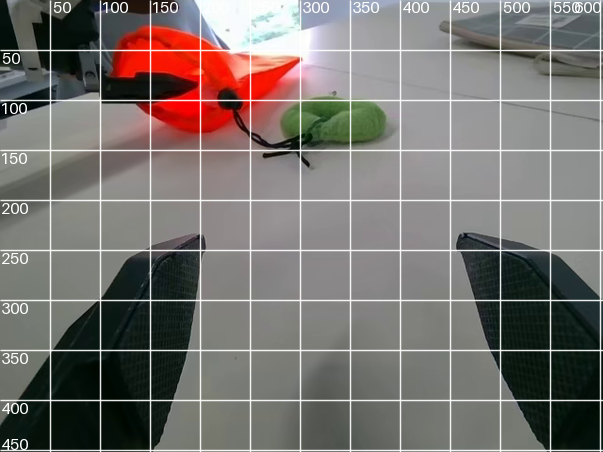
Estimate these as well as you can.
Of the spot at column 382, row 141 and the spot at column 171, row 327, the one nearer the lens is the spot at column 171, row 327.
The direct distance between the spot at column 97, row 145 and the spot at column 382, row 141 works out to 0.261m.
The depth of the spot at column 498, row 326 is 0.081m.
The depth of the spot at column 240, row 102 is 0.300m.
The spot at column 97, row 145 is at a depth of 0.346m.
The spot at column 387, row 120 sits 0.287m from the camera.
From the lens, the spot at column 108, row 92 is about 0.276m away.
